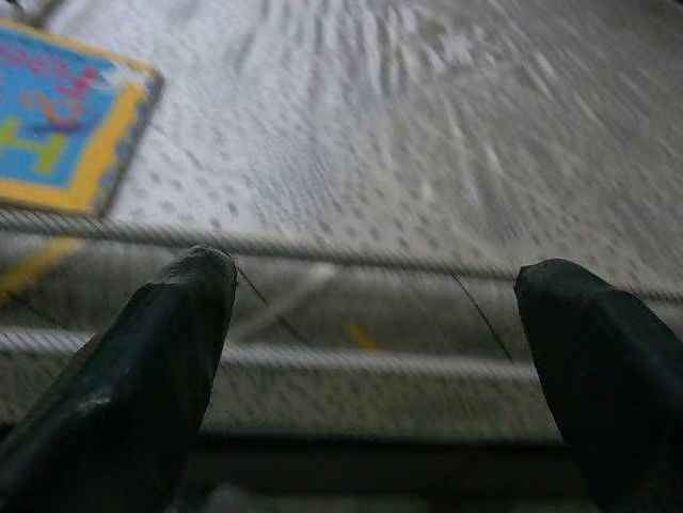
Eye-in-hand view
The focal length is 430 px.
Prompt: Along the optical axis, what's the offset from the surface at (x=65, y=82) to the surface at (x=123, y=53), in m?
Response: 0.067

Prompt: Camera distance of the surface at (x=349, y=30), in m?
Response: 0.533

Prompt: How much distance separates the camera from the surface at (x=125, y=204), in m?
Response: 0.261

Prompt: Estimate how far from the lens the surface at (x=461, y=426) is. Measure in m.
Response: 0.379

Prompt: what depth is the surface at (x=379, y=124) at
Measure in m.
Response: 0.390

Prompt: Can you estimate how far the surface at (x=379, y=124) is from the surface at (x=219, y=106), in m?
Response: 0.138

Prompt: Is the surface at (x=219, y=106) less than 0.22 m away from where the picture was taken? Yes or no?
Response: No

